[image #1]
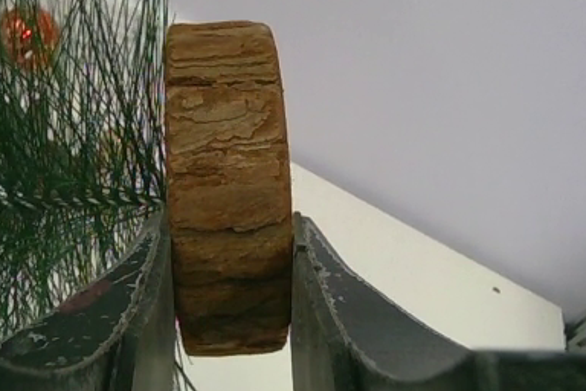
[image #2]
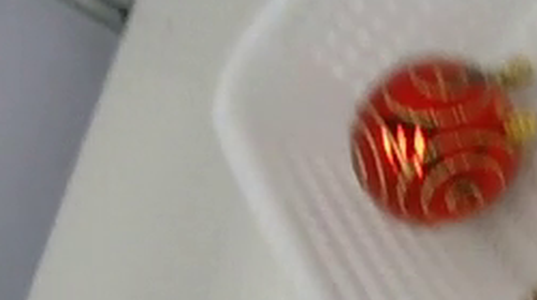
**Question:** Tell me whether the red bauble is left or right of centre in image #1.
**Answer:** left

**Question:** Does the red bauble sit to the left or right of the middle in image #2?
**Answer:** right

